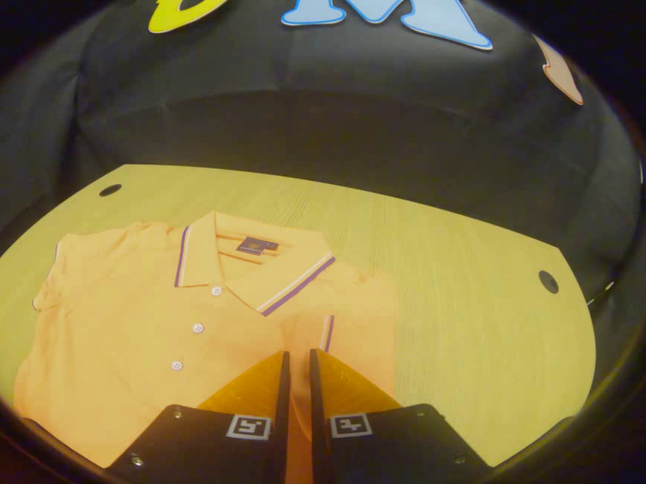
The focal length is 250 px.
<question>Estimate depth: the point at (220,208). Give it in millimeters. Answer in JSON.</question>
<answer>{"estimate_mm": 304}</answer>
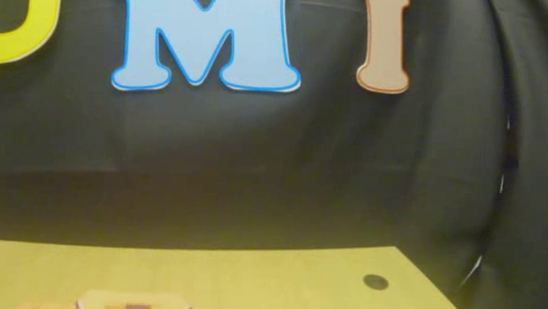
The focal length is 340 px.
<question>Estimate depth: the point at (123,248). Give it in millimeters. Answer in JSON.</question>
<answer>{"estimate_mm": 563}</answer>
